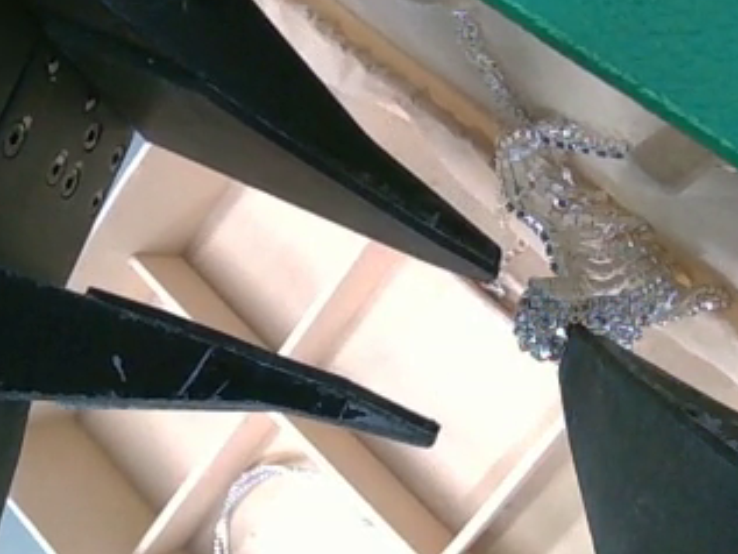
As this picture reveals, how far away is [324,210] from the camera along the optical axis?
163 millimetres

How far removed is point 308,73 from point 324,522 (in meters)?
0.223

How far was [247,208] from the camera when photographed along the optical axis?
13.46 inches

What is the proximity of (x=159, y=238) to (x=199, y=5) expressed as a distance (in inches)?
8.87

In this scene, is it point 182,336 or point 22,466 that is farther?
point 22,466

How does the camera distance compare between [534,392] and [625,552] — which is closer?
[625,552]

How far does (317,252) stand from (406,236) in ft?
0.572

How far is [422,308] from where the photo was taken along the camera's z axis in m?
0.311

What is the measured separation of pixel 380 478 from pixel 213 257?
10.5cm

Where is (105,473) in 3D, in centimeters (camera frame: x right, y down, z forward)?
(-10.1, 7.5, 34.6)

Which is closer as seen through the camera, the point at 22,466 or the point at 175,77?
the point at 175,77

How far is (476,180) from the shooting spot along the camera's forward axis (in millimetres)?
220

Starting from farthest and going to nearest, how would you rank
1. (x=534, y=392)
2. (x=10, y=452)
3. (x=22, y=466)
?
1. (x=22, y=466)
2. (x=534, y=392)
3. (x=10, y=452)

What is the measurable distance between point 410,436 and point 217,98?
6.9cm

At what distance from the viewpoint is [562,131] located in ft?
0.524

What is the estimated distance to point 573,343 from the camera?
150mm

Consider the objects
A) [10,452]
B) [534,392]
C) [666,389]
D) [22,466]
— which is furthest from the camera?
[22,466]

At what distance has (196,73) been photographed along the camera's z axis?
125 millimetres

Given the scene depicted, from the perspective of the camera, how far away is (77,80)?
14.9 centimetres

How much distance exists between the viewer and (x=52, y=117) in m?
0.146

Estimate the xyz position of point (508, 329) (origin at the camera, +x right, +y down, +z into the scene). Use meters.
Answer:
(0.044, 0.017, 0.298)

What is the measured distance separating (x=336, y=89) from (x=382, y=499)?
0.452 feet

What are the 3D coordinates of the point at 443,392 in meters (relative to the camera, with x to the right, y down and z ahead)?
(0.024, 0.038, 0.309)
